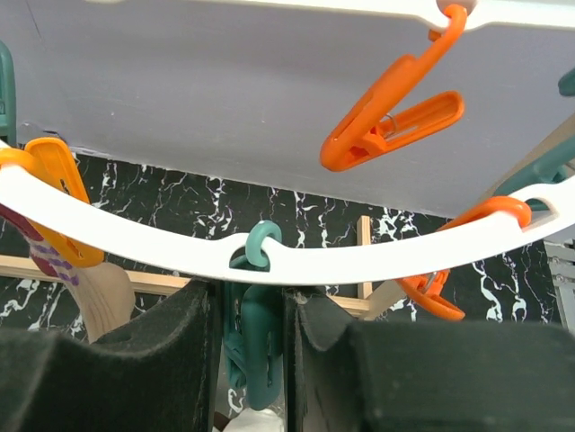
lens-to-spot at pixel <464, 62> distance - 388 millimeters
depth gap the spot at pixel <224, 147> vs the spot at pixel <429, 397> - 497 millimeters
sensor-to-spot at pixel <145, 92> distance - 458 millimeters
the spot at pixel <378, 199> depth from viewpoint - 591 millimeters
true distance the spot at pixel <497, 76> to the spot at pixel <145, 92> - 386 millimeters
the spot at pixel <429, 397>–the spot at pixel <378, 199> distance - 576 millimeters
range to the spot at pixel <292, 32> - 379 millimeters
